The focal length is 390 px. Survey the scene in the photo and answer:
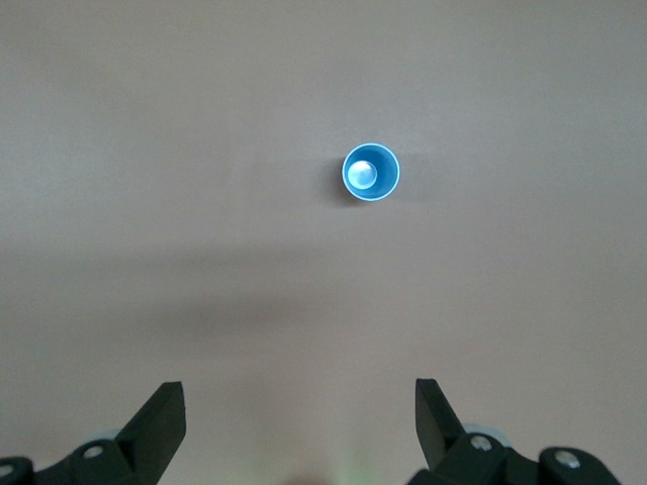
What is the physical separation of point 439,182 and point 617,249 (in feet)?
1.09

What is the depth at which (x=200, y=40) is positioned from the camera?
0.61 metres

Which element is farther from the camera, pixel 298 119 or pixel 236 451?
pixel 236 451

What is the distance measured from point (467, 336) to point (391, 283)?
0.548 ft

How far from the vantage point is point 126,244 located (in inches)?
25.74

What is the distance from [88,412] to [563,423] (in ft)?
2.83

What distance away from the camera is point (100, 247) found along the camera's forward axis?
2.145 feet

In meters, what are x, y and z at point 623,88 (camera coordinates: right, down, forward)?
(0.481, -0.252, 0.627)

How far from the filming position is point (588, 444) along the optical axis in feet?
2.35

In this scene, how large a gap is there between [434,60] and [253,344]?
21.99 inches

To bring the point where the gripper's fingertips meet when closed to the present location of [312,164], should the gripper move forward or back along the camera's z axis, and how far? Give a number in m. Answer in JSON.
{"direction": "forward", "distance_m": 0.477}

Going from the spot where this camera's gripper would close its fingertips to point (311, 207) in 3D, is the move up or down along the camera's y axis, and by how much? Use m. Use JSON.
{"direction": "up", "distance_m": 0.120}

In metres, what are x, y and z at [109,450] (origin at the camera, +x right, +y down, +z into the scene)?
(-0.059, 0.056, 0.105)

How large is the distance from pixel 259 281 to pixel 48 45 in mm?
499

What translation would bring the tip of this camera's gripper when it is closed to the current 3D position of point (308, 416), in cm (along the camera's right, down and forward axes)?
(-2.0, 25.1, 53.8)

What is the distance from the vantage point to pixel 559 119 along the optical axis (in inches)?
24.95

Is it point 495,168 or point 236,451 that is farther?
point 236,451

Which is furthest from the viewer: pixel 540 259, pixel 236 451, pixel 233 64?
pixel 236 451

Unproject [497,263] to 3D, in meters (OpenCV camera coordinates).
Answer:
(0.294, 0.033, 0.667)

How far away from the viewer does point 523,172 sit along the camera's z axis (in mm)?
646

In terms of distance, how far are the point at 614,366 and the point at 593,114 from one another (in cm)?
44.3

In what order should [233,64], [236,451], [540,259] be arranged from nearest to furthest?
[233,64] → [540,259] → [236,451]

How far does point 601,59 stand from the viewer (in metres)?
0.62

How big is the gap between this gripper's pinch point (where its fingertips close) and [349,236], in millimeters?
502

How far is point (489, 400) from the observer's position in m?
0.70

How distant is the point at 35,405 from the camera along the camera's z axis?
0.69 meters
